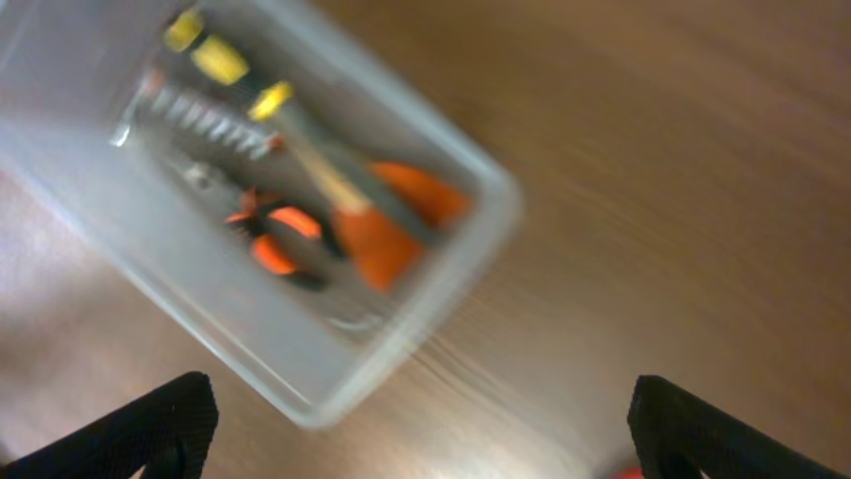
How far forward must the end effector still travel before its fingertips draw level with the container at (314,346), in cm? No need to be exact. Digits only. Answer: 21
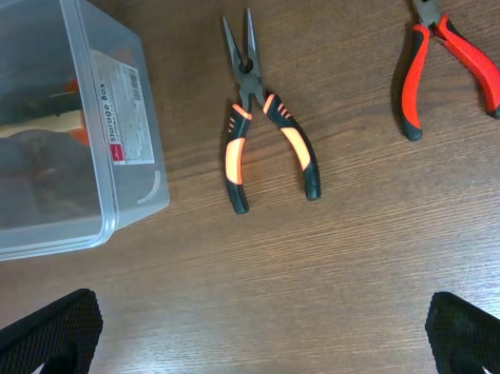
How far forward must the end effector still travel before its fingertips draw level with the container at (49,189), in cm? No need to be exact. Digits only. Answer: 25
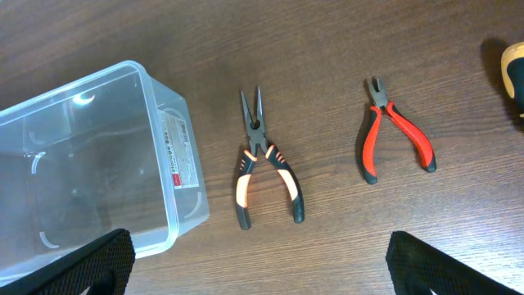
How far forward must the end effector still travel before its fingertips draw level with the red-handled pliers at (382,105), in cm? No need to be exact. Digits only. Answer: 20
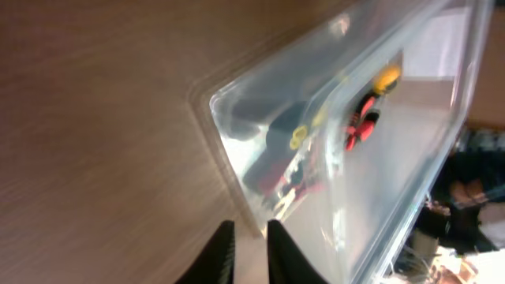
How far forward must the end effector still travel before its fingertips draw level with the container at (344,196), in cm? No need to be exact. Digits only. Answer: 22
